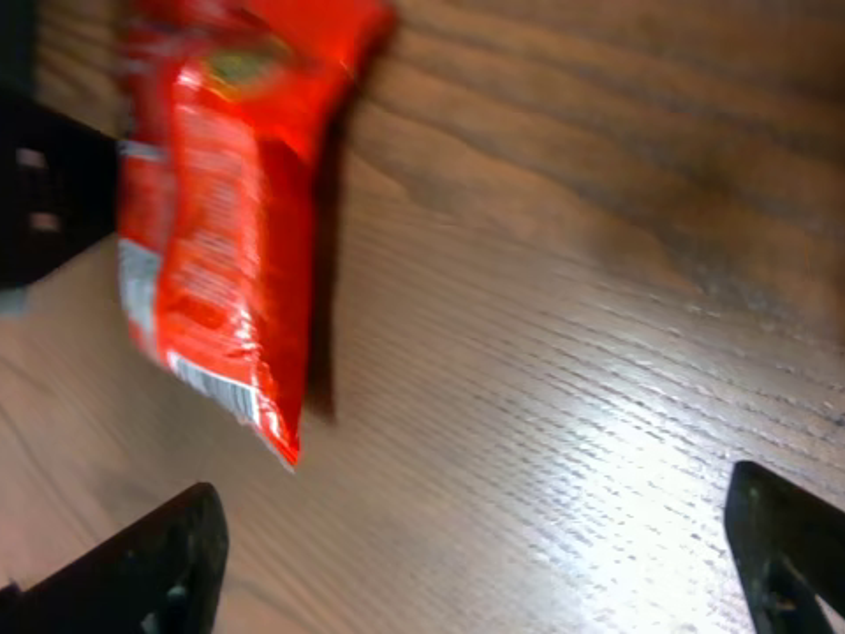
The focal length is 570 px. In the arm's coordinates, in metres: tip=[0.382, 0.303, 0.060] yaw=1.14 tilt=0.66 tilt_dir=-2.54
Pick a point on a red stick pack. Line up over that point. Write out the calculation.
Red stick pack: pixel (238, 80)
Where the gripper would land: (607, 422)
Gap right in the image ~ -0.103 m
Gap up in the image ~ 0.096 m
Image right, in the arm's axes = (cos(yaw), sin(yaw)) = (cos(1.14), sin(1.14)) = (0.418, 0.909)
Image up, in the arm's axes = (-sin(yaw), cos(yaw)) = (-0.909, 0.418)
Move = gap right * image right + gap up * image up = -0.103 * (0.418, 0.909) + 0.096 * (-0.909, 0.418) = (-0.130, -0.053) m
New position = tip + move = (0.382, 0.303) + (-0.130, -0.053) = (0.252, 0.250) m
Distance to move = sqrt((-0.130)**2 + (-0.053)**2) = 0.140 m
Lined up before the move (within 0.02 m)? 0.140 >= 0.02, so no
